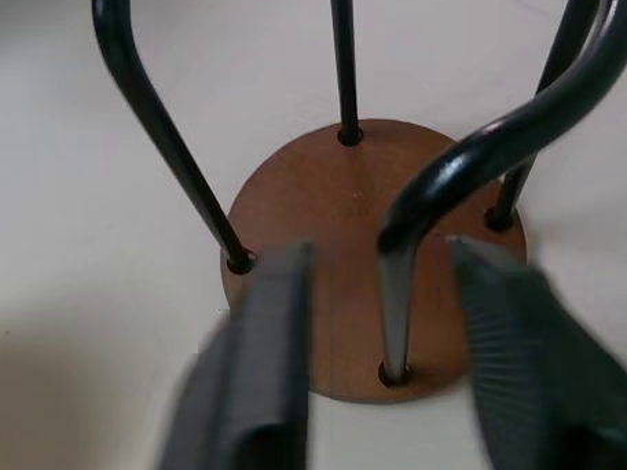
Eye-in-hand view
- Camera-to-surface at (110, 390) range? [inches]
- 7.6 in
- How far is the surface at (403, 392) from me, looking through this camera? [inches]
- 6.1 in
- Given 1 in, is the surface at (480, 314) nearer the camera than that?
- no
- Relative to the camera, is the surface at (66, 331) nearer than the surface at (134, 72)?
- no
